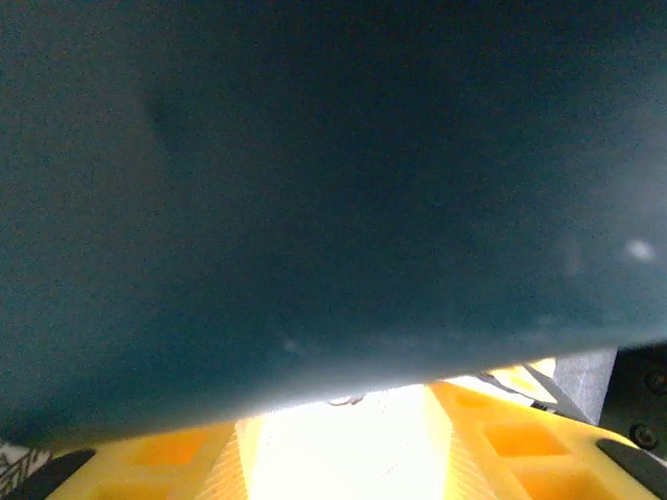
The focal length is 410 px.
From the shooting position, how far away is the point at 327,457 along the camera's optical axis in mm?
146

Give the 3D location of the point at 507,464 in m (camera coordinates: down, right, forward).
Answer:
(0.031, 0.025, 0.059)

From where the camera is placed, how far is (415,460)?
0.673ft

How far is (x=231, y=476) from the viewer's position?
2.71 inches

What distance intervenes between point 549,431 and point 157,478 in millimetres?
63

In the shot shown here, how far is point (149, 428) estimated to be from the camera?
2.79 inches

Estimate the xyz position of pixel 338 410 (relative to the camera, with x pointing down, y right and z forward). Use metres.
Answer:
(0.061, 0.000, 0.155)

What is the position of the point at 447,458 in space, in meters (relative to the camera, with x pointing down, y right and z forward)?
(0.040, 0.021, 0.078)

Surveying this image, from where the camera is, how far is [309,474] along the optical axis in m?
0.135

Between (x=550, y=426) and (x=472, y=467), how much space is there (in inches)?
0.65

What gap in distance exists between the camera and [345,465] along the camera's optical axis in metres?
0.154

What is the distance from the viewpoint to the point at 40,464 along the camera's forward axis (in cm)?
7.4

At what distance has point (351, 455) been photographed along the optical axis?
6.26 inches

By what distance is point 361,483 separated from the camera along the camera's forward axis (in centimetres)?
16.1

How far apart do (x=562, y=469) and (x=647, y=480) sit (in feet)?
0.033

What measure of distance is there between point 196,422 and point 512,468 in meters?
0.052
